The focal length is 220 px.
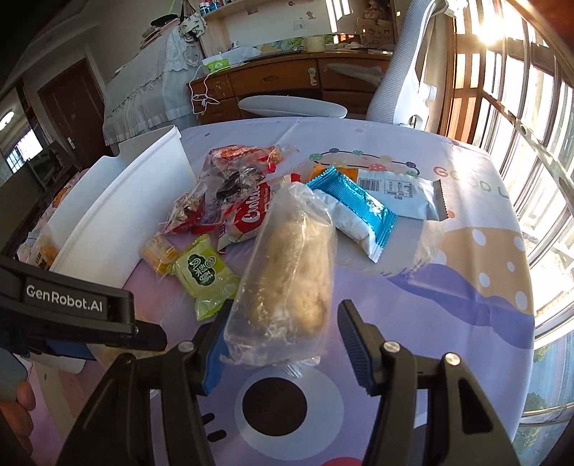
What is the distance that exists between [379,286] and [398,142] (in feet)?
0.709

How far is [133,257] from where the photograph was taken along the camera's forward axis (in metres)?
0.193

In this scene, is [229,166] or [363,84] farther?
[363,84]

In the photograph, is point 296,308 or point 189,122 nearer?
point 296,308

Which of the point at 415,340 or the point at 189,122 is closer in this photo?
the point at 415,340

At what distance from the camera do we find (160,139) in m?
0.179

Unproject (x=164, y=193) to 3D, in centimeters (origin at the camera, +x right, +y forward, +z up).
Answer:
(-13.7, 21.0, 5.9)

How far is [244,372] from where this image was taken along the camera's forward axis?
125 mm

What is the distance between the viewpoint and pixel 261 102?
381mm

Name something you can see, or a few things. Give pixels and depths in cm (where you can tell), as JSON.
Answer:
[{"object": "long clear-wrapped roll", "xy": [290, 272]}, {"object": "silver pouch", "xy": [398, 193], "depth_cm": 16.5}, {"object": "blue foil packet", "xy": [354, 208], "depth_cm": 15.1}, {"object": "cartoon-print tablecloth", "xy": [448, 298], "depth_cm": 12.4}]

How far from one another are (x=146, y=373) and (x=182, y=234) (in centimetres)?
16.7

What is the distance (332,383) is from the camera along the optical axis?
4.40 inches

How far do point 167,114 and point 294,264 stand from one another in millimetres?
1550

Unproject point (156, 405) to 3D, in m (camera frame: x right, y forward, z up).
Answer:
(-0.102, 0.113, -0.122)

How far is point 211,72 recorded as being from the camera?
0.890m

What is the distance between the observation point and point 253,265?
100 mm

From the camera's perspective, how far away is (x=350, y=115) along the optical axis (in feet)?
2.426

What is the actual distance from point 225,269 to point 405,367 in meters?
0.132
